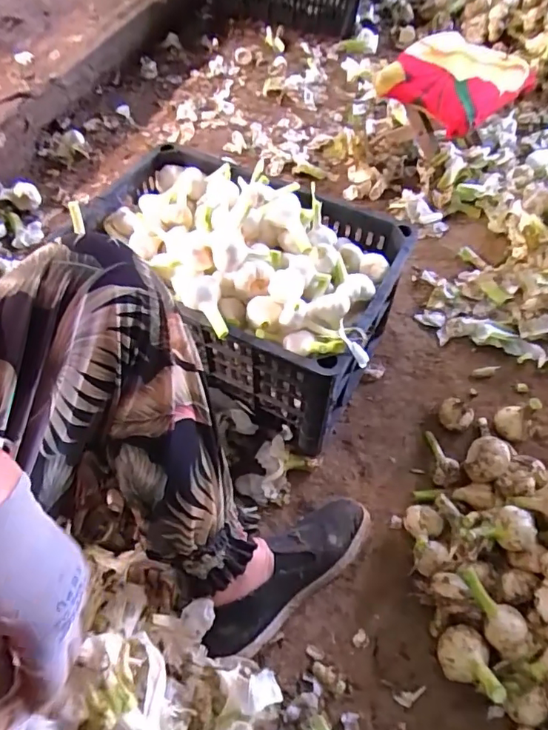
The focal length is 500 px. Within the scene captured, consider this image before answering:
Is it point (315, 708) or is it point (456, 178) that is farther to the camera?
point (456, 178)

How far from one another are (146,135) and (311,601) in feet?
3.30

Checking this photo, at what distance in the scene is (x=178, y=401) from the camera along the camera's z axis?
475 mm

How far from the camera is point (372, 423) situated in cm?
79.8

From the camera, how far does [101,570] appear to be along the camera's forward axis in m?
0.55

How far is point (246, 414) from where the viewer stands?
726 mm

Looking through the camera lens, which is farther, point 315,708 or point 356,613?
point 356,613

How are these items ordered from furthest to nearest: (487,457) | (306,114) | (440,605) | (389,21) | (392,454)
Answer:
1. (389,21)
2. (306,114)
3. (392,454)
4. (487,457)
5. (440,605)

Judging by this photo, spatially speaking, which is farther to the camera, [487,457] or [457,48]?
[457,48]

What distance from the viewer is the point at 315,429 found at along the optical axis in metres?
0.67

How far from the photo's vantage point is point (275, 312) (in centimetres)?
60.9

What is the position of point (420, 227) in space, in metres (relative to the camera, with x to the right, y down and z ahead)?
(0.302, -0.282, 1.030)

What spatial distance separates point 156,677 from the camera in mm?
498

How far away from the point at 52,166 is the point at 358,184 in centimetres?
65.3

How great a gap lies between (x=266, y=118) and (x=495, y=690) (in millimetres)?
1172

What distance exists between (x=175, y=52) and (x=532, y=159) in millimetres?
914

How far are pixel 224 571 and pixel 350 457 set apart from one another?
0.950 ft

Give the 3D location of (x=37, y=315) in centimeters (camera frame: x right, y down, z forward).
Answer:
(-18.5, -3.9, 39.1)

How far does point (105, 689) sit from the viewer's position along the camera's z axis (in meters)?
0.46

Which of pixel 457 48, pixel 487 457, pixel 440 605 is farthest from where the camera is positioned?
pixel 457 48

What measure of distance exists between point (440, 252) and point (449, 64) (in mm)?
369

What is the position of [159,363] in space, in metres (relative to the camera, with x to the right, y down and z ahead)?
(-0.104, -0.001, 0.454)

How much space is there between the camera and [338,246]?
67.8cm
